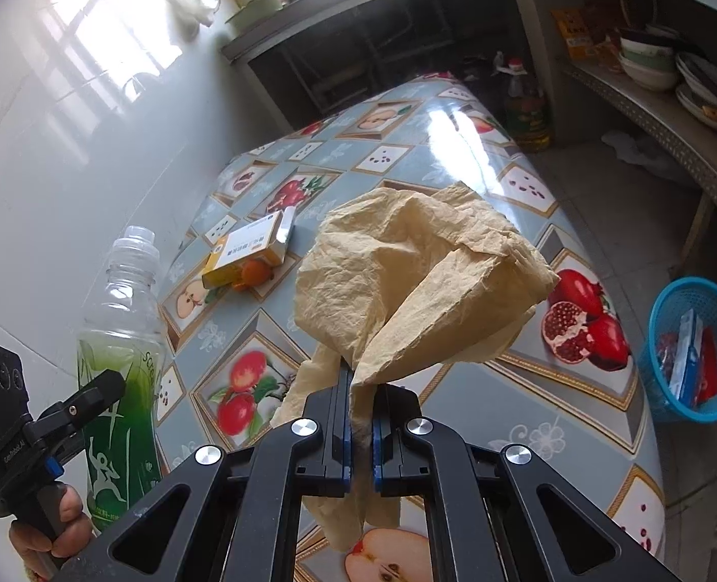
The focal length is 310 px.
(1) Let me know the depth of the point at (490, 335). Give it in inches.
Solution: The depth is 3.5 in.
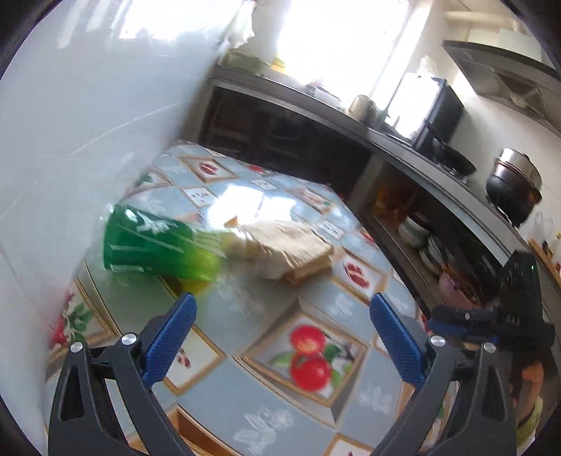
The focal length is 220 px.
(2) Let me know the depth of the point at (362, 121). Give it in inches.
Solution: The depth is 57.4 in.
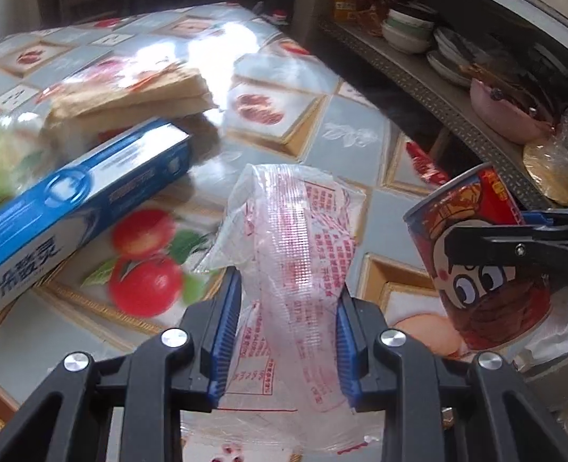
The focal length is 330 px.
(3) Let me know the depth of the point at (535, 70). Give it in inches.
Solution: The depth is 25.2 in.
